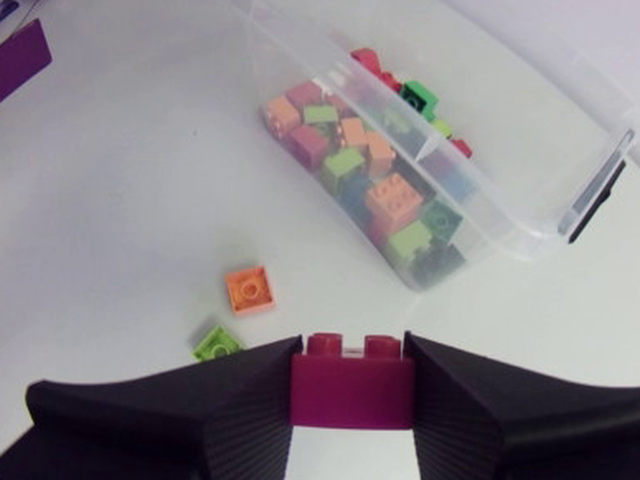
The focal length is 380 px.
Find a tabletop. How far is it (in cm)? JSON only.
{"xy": [93, 183], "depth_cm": 31.2}
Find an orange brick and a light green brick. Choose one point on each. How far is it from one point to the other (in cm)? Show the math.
Orange brick: at (249, 286), depth ≈ 28.0 cm
Light green brick: at (216, 340), depth ≈ 26.6 cm
Offset across the image ≈ 4.8 cm
Depth offset = 28.0 − 26.6 = 1.4 cm
Distance = √(offset across the image² + depth offset²) = √(4.8² + 1.4²) = 5.0 cm
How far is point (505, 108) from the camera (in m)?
0.295
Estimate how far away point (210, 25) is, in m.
0.430
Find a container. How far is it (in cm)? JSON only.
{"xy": [569, 109], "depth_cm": 24.8}
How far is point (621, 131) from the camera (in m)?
0.205
